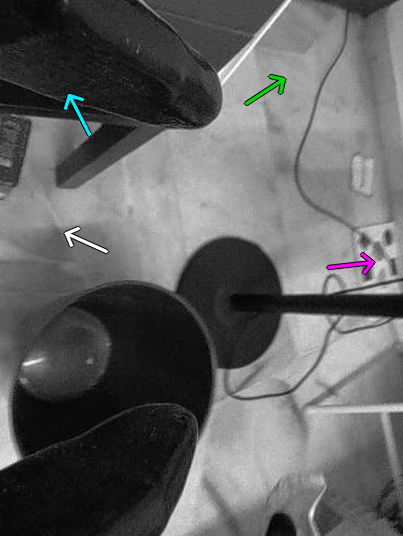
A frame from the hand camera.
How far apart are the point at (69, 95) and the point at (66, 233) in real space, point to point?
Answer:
Approximately 78.4 cm.
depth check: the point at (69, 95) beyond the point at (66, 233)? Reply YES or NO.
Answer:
NO
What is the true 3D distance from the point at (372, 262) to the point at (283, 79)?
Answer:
Around 56.4 cm, point to point.
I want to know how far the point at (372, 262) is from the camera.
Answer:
About 126.1 cm.
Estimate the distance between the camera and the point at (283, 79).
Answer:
I'd estimate 109.1 cm.
